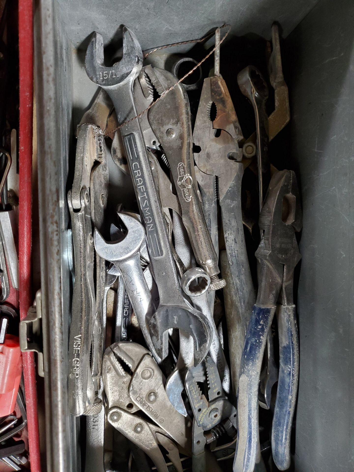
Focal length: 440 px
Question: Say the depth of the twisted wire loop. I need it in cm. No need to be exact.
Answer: 36

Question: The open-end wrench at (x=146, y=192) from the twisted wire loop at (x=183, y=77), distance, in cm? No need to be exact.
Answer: 10

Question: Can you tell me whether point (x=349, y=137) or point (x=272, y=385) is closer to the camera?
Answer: point (x=349, y=137)

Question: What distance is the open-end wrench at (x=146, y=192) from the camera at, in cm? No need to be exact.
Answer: 35

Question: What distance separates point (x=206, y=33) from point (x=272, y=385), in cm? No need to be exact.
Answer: 30

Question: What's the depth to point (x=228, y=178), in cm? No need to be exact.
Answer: 37

